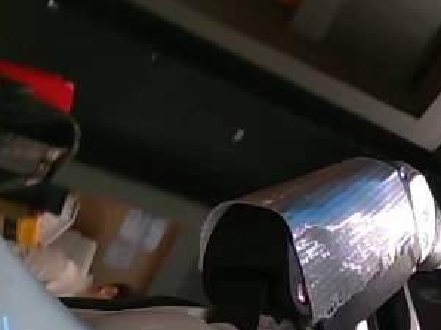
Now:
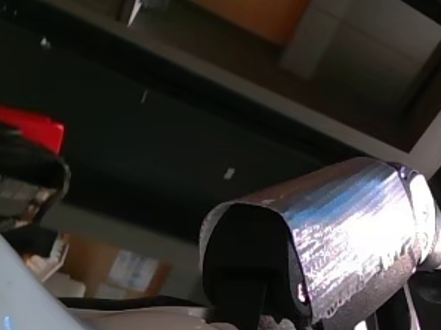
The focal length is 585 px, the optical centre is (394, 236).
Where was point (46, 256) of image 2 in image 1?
[58, 213]
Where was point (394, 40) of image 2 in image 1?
[407, 3]
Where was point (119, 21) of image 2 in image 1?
out of view
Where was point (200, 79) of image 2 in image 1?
[208, 44]
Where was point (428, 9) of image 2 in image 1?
out of view
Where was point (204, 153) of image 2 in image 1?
[214, 114]
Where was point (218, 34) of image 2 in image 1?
out of view
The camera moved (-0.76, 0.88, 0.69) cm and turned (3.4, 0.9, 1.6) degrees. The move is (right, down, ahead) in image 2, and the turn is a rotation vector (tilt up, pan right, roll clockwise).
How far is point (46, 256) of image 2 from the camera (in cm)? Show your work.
Match in image 1: (58, 213)
Lens distortion: small
Corrected for the turn = (58, 213) rotated by (-3.4, -0.9, -1.6) degrees = (46, 257)
Parallax in y = 257 − 256 = 1 px, too small to triangulate
Depth by eye ≈ 340.6 cm
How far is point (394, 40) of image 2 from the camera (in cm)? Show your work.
Match in image 1: (407, 3)
Lens distortion: small
Corrected for the turn = (407, 3) rotated by (-3.4, -0.9, -1.6) degrees = (392, 42)
Parallax in x = 392 − 394 = -2 px, too small to triangulate
Depth by eye ≈ 292.8 cm
